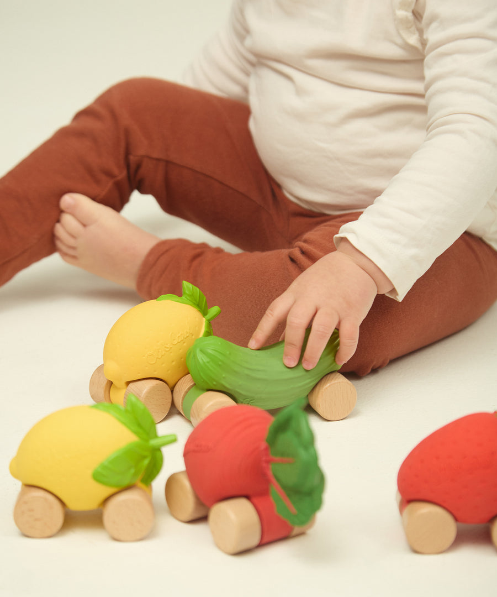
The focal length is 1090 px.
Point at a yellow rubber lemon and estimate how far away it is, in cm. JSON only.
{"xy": [90, 452], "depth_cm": 62.4}
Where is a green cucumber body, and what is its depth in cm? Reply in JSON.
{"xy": [255, 371], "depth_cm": 74.7}
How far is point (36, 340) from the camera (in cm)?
90.8
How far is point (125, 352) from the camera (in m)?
0.758
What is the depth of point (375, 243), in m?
0.773
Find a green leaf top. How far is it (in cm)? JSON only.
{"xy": [295, 465], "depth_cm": 58.8}
